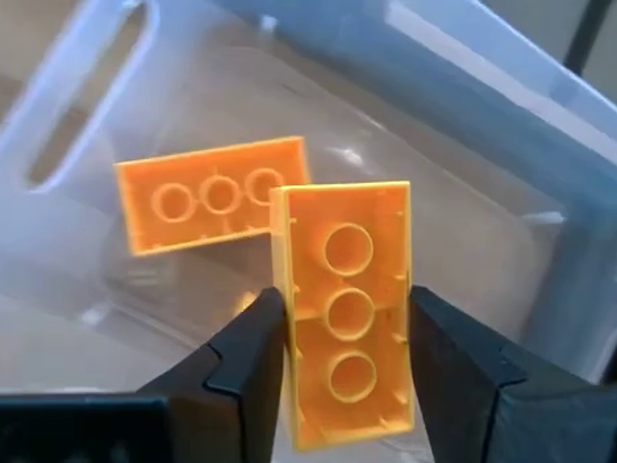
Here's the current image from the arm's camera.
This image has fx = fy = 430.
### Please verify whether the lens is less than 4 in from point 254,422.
Yes.

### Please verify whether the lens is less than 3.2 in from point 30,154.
No.

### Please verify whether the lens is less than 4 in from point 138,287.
No.

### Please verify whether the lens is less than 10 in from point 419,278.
Yes.

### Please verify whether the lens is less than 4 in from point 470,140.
No.

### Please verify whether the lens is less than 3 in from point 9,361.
No.

